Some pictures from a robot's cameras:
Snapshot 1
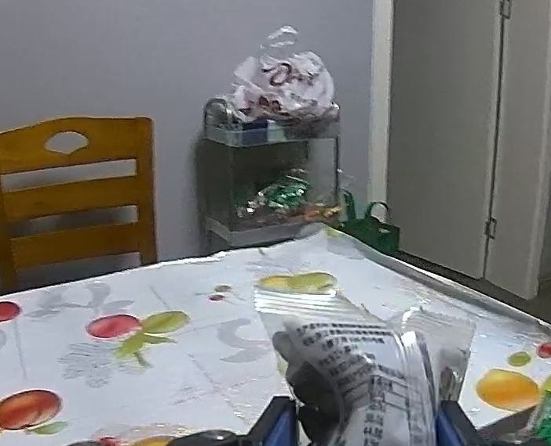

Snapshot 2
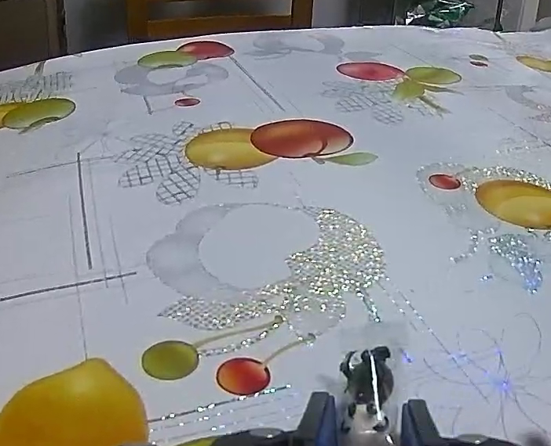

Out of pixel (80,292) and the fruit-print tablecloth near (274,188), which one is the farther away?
The fruit-print tablecloth near (274,188).
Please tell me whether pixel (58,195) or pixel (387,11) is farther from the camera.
Pixel (387,11).
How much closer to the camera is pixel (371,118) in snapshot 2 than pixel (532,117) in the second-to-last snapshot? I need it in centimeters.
190 centimeters.
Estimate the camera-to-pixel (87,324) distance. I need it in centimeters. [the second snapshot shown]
21 centimeters.
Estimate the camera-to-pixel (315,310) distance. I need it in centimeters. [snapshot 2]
22 centimeters.
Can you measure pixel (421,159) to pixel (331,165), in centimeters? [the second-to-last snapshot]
137 centimeters.
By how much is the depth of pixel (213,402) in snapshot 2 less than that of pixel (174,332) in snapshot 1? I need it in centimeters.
39 centimeters.
